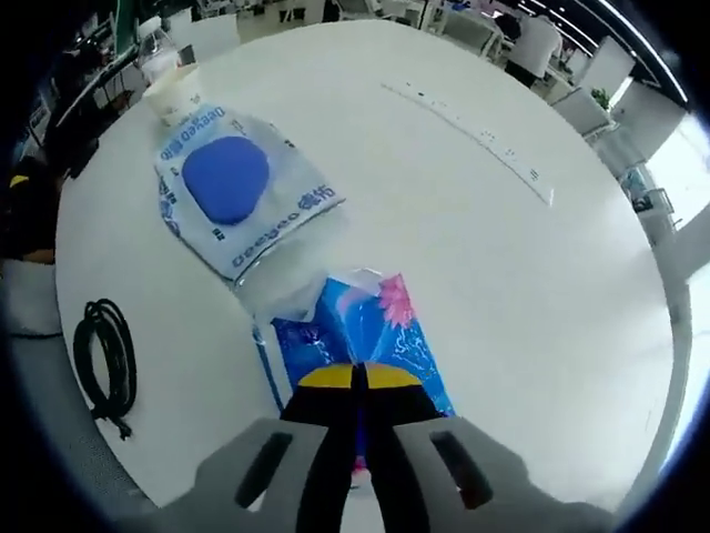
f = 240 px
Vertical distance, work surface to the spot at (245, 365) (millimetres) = 0
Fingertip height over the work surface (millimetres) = 20
